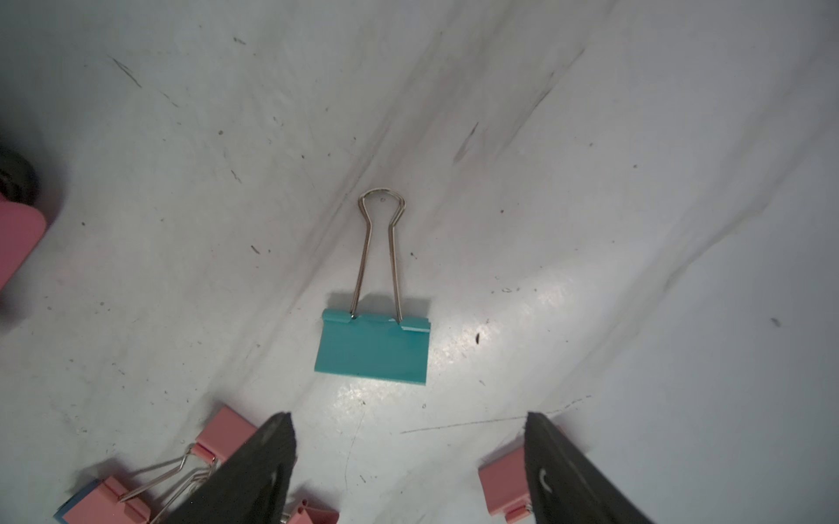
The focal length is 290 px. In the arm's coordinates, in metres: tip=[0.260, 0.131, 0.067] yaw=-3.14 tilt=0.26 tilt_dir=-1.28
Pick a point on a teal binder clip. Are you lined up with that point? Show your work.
Teal binder clip: at (374, 346)
Where the gripper would land: (417, 365)
Offset right in the picture ≈ -0.020 m
Offset up in the picture ≈ 0.006 m
Picture right, in the arm's axes = (cos(yaw), sin(yaw)) = (cos(-3.14), sin(-3.14)) = (-1.000, -0.002)
Picture up, in the arm's axes = (-sin(yaw), cos(yaw)) = (0.002, -1.000)
Move = offset right × picture right + offset up × picture up = -0.020 × (-1.000, -0.002) + 0.006 × (0.002, -1.000) = (0.020, -0.006) m
New position = tip + move = (0.260, 0.131) + (0.020, -0.006) = (0.280, 0.125) m
Distance to move = √(0.020² + (-0.006)²) = 0.021 m
Lined up (within 0.02 m)? 0.021 ≥ 0.02, so no
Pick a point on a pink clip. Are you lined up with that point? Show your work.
Pink clip: at (502, 475)
Where the gripper would land: (417, 365)
Offset right in the picture ≈ 0.044 m
Offset up in the picture ≈ -0.059 m
Picture right, in the arm's axes = (cos(yaw), sin(yaw)) = (cos(-3.14), sin(-3.14)) = (-1.000, -0.002)
Picture up, in the arm's axes = (-sin(yaw), cos(yaw)) = (0.002, -1.000)
Move = offset right × picture right + offset up × picture up = 0.044 × (-1.000, -0.002) + (-0.059) × (0.002, -1.000) = (-0.044, 0.059) m
New position = tip + move = (0.260, 0.131) + (-0.044, 0.059) = (0.216, 0.190) m
Distance to move = √((-0.044)² + 0.059²) = 0.074 m
Lined up (within 0.02 m)? 0.074 ≥ 0.02, so no
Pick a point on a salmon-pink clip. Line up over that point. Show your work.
Salmon-pink clip: at (94, 506)
Where the gripper would land: (417, 365)
Offset right in the picture ≈ -0.179 m
Offset up in the picture ≈ -0.091 m
Picture right, in the arm's axes = (cos(yaw), sin(yaw)) = (cos(-3.14), sin(-3.14)) = (-1.000, -0.002)
Picture up, in the arm's axes = (-sin(yaw), cos(yaw)) = (0.002, -1.000)
Move = offset right × picture right + offset up × picture up = -0.179 × (-1.000, -0.002) + (-0.091) × (0.002, -1.000) = (0.179, 0.091) m
New position = tip + move = (0.260, 0.131) + (0.179, 0.091) = (0.439, 0.222) m
Distance to move = √(0.179² + 0.091²) = 0.201 m
Lined up to begin with (within 0.02 m)? 0.201 ≥ 0.02, so no
